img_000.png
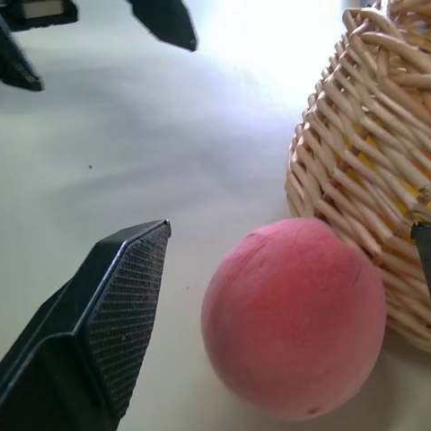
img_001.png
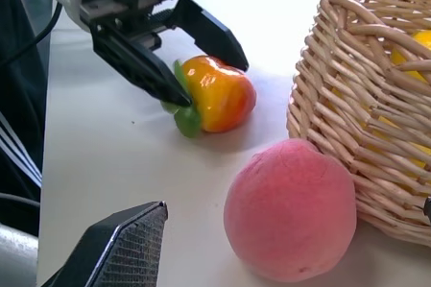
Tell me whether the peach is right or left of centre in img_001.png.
Right.
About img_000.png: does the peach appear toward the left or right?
Right.
